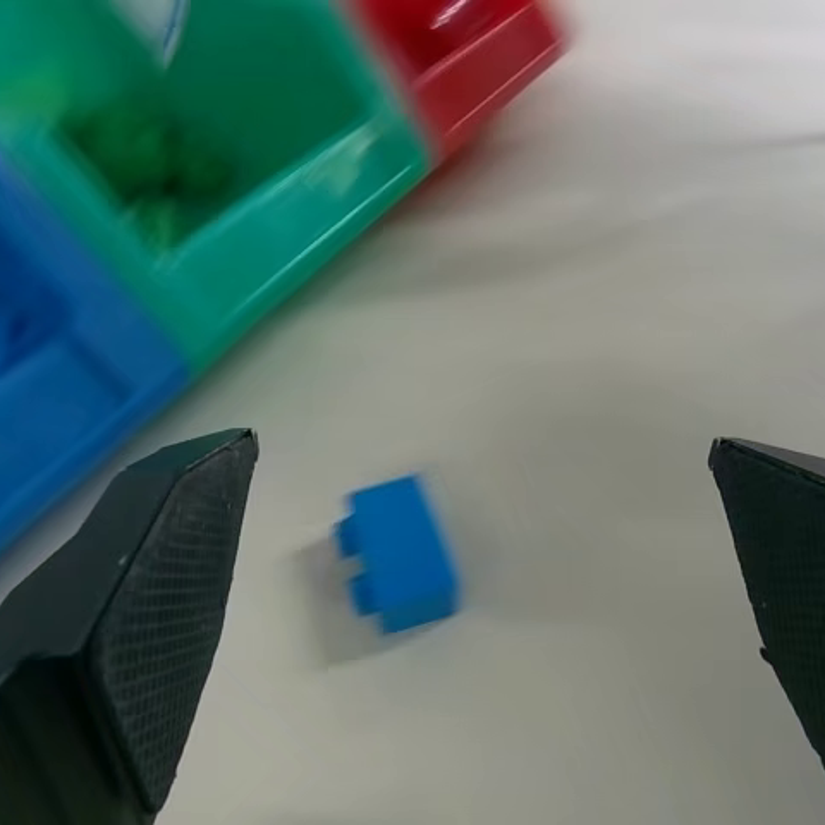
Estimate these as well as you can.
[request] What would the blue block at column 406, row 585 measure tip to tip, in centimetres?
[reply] about 3.5 cm
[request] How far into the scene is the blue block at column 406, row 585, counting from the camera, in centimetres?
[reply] about 15.5 cm
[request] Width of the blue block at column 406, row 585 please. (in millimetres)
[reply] about 20 mm
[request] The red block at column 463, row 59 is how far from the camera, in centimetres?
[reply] about 26.0 cm
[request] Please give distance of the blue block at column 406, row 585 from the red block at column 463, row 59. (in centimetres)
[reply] about 20.7 cm
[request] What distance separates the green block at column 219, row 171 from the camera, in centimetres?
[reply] about 27.4 cm
